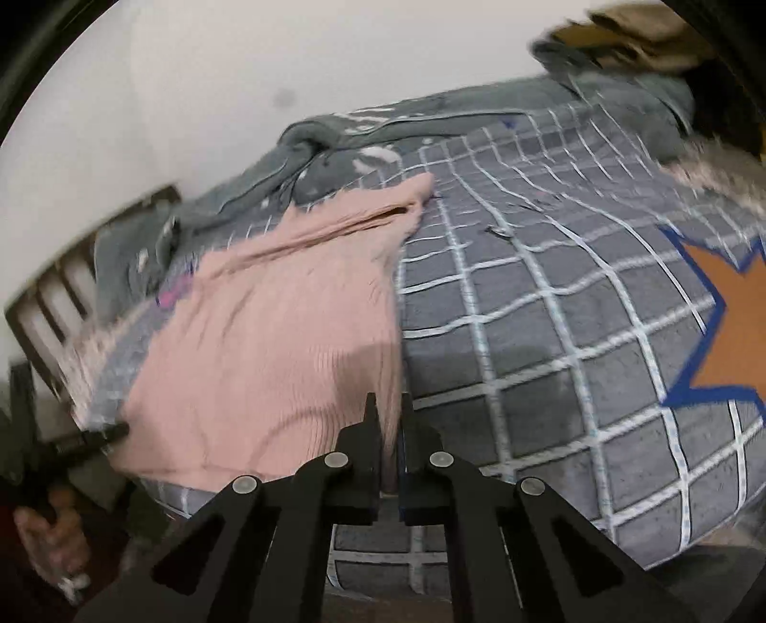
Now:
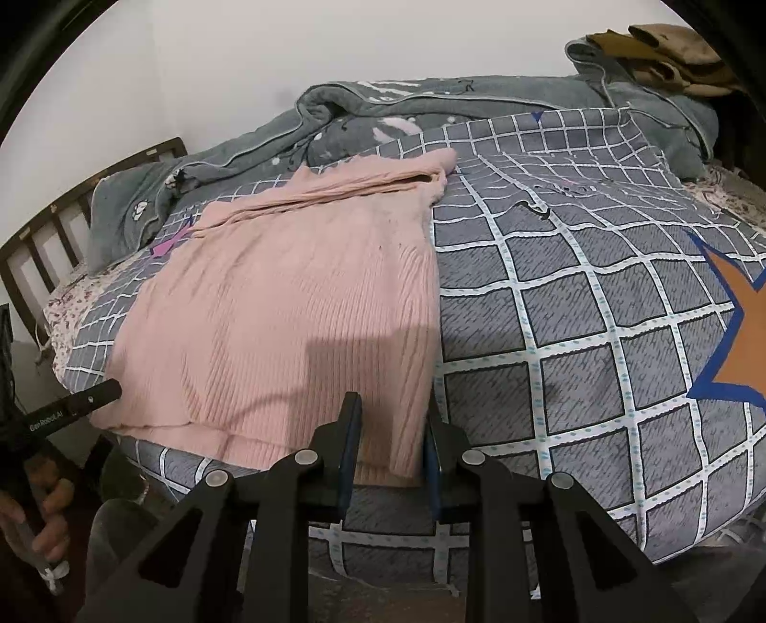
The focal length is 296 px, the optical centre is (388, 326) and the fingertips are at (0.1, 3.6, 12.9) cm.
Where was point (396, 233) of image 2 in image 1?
[370, 275]
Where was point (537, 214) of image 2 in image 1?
[502, 238]
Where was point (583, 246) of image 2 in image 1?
[546, 267]
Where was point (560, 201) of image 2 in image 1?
[528, 219]
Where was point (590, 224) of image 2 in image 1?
[555, 241]
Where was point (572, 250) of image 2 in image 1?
[533, 275]
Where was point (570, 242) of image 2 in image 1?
[532, 266]
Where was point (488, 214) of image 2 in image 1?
[456, 245]
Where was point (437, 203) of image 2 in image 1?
[411, 238]
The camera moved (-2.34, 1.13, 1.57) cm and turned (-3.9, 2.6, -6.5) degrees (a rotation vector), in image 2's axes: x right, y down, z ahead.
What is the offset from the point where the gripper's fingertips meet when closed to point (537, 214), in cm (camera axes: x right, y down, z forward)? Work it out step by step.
Same point in image 1: (502, 238)
Lens distortion: too large to triangulate
Depth by eye ≈ 17.1 cm
Right of the camera ≈ 10.0 cm
Down from the camera ≈ -7.5 cm
From the fingertips = (right, down, depth) - fingertips = (10.0, -7.5, 17.1) - (0.1, 3.6, 12.9) = (9.9, -11.1, 4.2) cm
Between the fingers? no
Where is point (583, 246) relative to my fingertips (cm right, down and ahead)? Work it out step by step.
Same point in image 1: (546, 267)
Lens distortion: too large to triangulate
Depth by eye ≈ 13.7 cm
Right of the camera ≈ 11.1 cm
Down from the camera ≈ -4.5 cm
From the fingertips = (right, down, depth) - fingertips = (11.1, -4.5, 13.7) - (0.1, 3.6, 12.9) = (11.0, -8.1, 0.8) cm
Between the fingers? no
